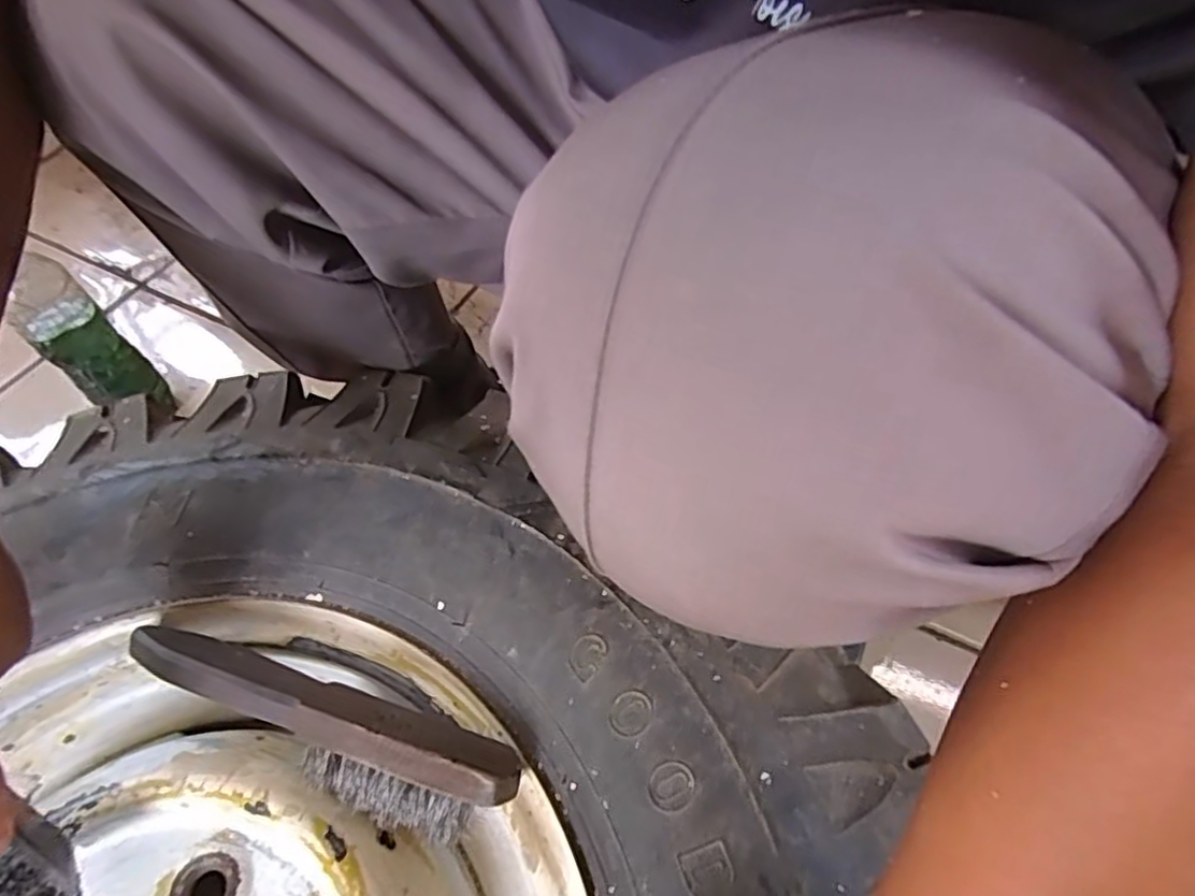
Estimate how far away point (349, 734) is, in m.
0.327
